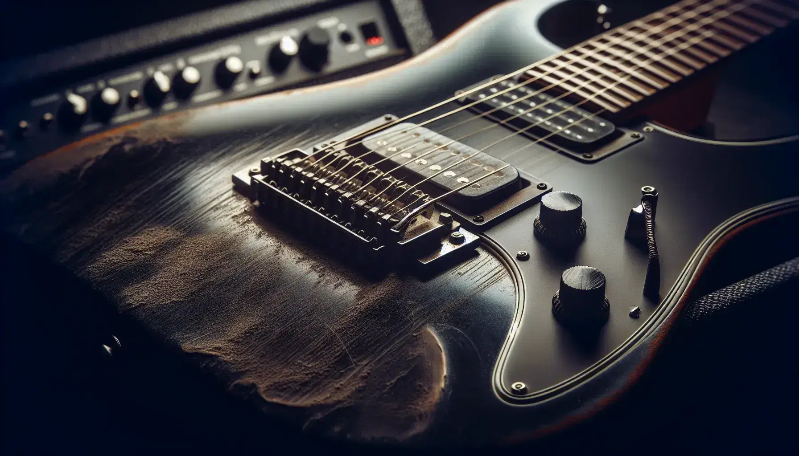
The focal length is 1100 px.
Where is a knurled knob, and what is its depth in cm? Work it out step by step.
Pixel: (581, 298)
Edge pixels: (581, 327), (582, 266)
Apparent size = sqrt((582 - 581)^2 + (327 - 266)^2) = 61 px
True size ≈ 2.2 cm
Distance = focal length * true size / apparent size = 1100 * 2.2 / 61 = 39.7 cm
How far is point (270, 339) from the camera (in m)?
0.391
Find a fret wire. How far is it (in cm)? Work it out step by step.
Pixel: (617, 78)
Edge pixels: (570, 53), (653, 92)
Apparent size = sqrt((653 - 570)^2 + (92 - 53)^2) = 92 px
True size ≈ 4.4 cm
Distance = focal length * true size / apparent size = 1100 * 4.4 / 92 = 52.6 cm
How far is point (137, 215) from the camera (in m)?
0.459
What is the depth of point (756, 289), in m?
0.438
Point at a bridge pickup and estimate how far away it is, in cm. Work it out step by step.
Pixel: (442, 164)
Edge pixels: (368, 136), (514, 191)
Apparent size = sqrt((514 - 368)^2 + (191 - 136)^2) = 156 px
True size ≈ 6.6 cm
Distance = focal length * true size / apparent size = 1100 * 6.6 / 156 = 46.5 cm
